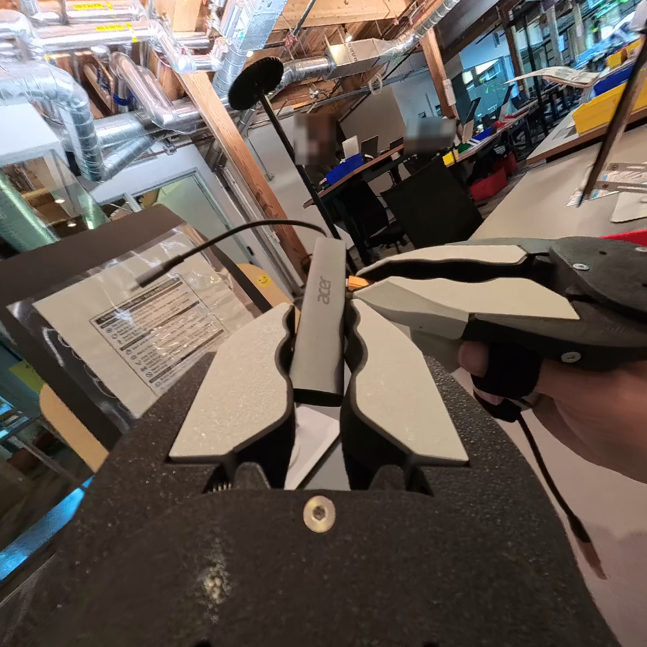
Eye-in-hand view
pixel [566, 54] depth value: 453 cm
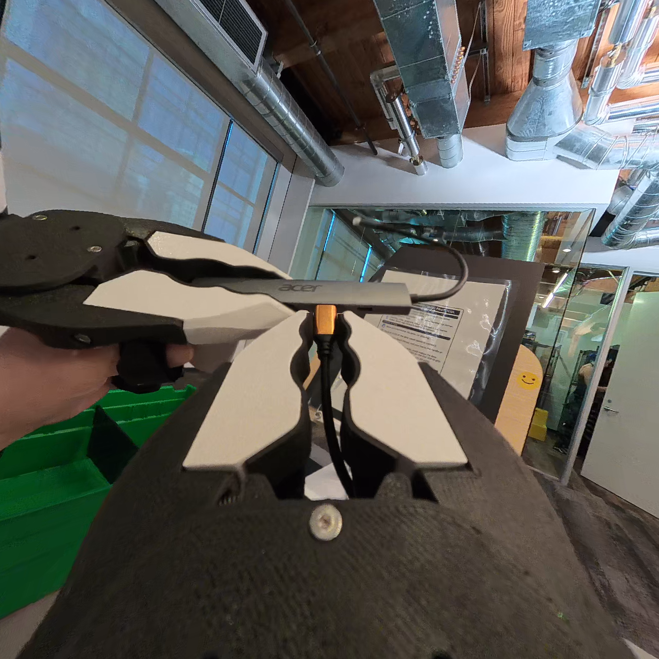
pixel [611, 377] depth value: 342 cm
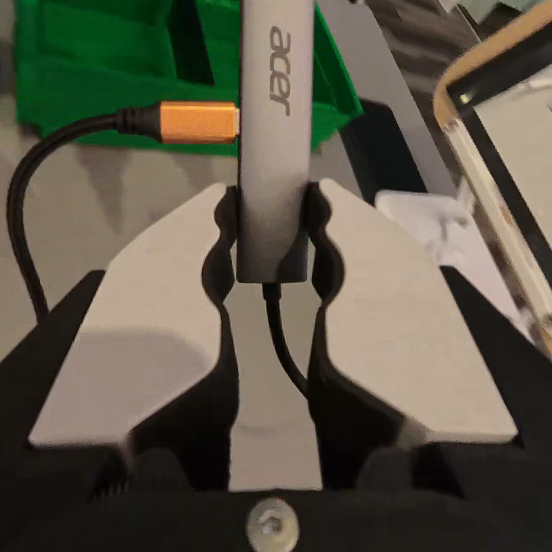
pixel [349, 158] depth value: 54 cm
